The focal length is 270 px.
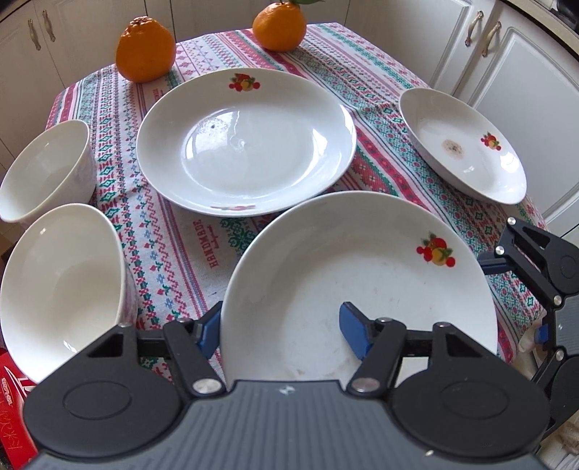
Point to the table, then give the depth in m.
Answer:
[202, 249], 0.183 m

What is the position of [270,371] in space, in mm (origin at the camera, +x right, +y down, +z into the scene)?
(-9, 69, 134)

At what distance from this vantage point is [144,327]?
15.4cm

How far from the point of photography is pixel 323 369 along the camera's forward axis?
13.9 cm

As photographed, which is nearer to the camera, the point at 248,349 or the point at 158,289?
the point at 248,349

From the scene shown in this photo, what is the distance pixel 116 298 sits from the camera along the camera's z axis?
6.07 inches

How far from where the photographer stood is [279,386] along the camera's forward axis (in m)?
0.060

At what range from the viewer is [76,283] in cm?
14.9

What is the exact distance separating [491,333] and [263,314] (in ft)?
0.486

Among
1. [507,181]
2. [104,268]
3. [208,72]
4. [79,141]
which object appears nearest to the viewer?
[104,268]

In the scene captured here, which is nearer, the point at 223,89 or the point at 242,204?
the point at 242,204

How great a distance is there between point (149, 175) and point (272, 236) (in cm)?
10.2

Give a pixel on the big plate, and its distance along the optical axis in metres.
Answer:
(245, 140), 0.232 metres

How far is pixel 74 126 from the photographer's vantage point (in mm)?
167

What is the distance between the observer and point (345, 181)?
0.221 metres

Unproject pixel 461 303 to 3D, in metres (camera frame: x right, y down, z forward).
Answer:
(0.121, 0.042, 0.155)

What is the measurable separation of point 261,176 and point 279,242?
0.269 ft

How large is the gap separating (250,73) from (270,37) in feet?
0.408

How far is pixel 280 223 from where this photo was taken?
0.506ft

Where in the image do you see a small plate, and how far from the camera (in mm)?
[463, 145], 263 mm
